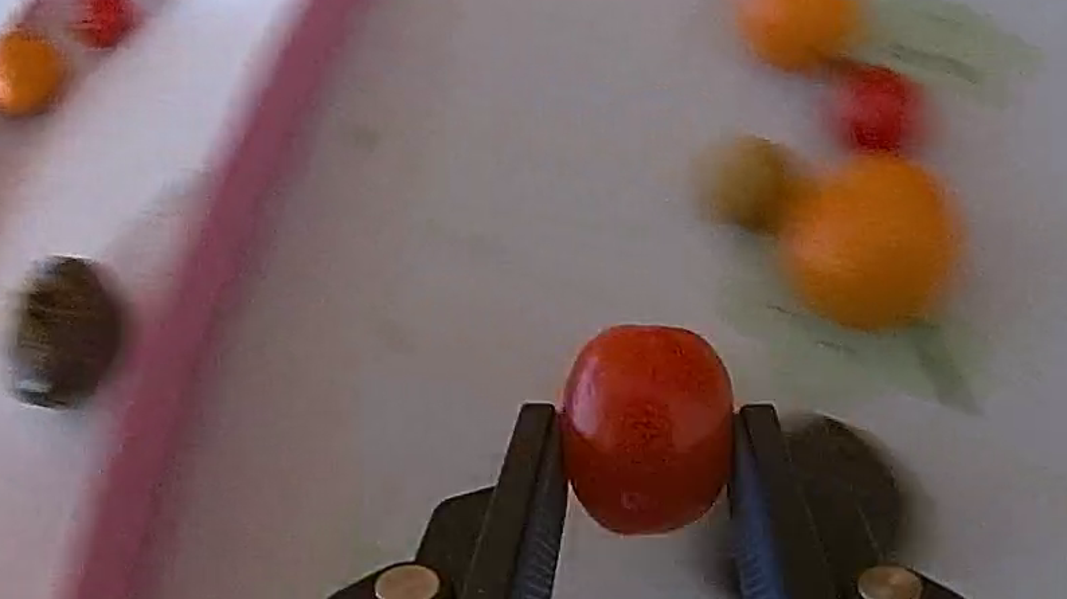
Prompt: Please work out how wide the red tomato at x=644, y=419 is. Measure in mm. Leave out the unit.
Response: 24

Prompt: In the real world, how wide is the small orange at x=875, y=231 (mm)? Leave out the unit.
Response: 40

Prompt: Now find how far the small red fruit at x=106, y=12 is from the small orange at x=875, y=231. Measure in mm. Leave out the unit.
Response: 315

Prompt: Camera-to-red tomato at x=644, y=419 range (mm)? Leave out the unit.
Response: 112

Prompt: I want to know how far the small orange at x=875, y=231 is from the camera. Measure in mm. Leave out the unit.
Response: 175

